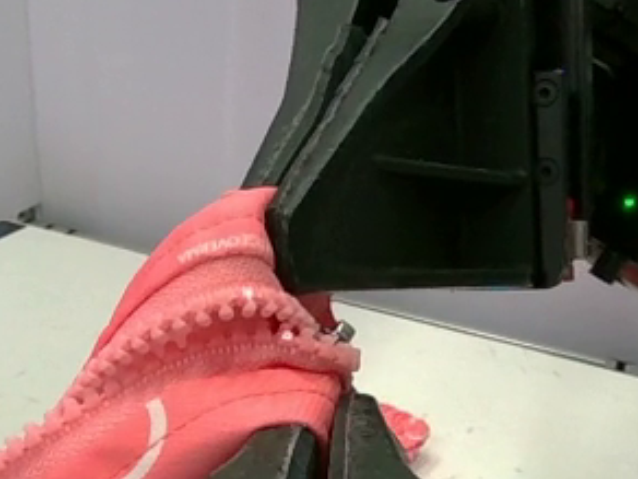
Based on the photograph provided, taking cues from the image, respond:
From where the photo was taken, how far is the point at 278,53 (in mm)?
849

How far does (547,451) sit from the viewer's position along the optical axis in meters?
0.618

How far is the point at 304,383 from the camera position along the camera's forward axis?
0.435 feet

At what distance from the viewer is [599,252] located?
0.304 meters

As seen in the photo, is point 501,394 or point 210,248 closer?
point 210,248

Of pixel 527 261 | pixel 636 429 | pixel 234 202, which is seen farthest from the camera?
pixel 636 429

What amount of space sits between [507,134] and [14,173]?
2.853ft

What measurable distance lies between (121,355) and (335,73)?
0.244 ft

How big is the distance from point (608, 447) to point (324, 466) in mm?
566

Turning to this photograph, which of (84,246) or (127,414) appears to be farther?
(84,246)

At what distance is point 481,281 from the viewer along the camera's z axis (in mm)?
186

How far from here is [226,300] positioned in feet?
0.443

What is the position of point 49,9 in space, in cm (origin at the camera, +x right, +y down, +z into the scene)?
(-28.1, -23.8, 93.5)

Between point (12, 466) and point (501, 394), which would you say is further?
point (501, 394)

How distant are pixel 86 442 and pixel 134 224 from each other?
87.0 cm

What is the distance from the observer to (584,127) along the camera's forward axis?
0.201 metres

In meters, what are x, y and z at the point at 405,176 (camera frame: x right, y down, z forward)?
(0.017, -0.012, 0.170)

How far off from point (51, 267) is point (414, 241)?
2.406 feet

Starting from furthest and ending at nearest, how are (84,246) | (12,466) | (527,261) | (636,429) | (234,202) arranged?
(84,246) > (636,429) > (527,261) > (234,202) > (12,466)

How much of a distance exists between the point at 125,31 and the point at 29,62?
0.425 feet

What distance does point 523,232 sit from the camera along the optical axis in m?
0.189

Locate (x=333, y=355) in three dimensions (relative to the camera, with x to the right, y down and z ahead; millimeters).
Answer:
(2, 19, 140)

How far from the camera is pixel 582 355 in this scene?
2.613ft
